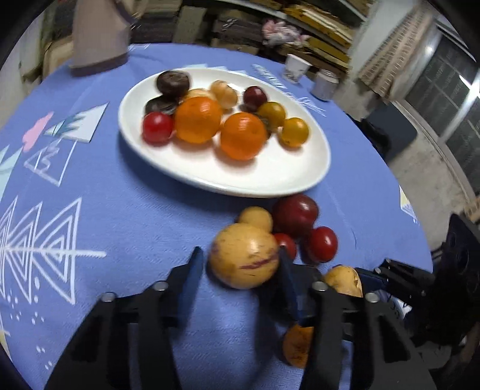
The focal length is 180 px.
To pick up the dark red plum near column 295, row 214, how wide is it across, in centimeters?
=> A grasp on the dark red plum near column 295, row 214 requires a jaw opening of about 3.7 centimeters.
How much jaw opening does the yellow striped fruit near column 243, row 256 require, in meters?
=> The real-world width of the yellow striped fruit near column 243, row 256 is close to 0.042 meters.
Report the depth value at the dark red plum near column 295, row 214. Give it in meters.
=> From the lens, the dark red plum near column 295, row 214 is about 0.139 meters away.
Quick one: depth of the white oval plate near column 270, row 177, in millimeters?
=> The white oval plate near column 270, row 177 is at a depth of 187 millimeters.
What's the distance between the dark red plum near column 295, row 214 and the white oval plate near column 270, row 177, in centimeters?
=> Going straight from the dark red plum near column 295, row 214 to the white oval plate near column 270, row 177 covers 6.1 centimeters.
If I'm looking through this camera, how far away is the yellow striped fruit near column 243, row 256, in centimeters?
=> The distance from the camera to the yellow striped fruit near column 243, row 256 is 10.1 centimeters.
